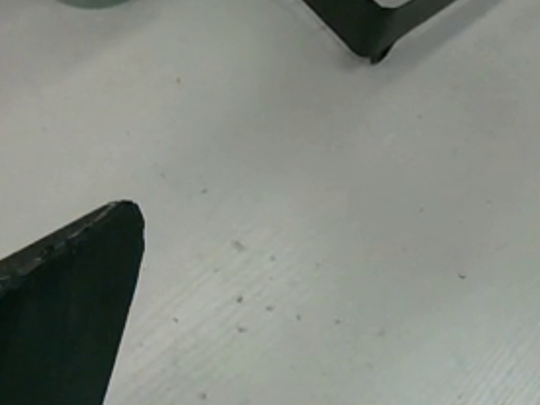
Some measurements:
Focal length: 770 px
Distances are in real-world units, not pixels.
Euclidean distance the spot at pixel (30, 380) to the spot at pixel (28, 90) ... 35.4 cm
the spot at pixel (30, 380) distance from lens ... 11.6 cm
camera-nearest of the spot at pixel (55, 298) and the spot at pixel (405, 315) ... the spot at pixel (55, 298)
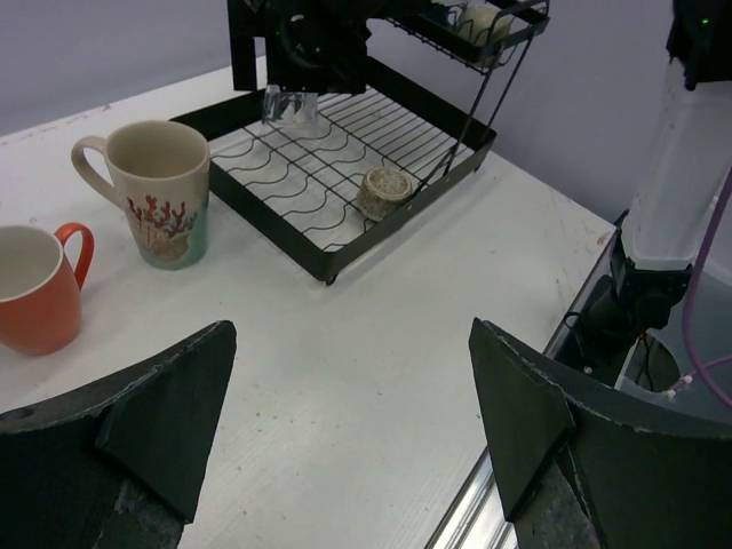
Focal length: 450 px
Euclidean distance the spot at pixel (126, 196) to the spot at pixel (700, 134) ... 49.1 cm
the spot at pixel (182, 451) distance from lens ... 10.5 cm
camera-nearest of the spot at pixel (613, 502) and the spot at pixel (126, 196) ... the spot at pixel (613, 502)
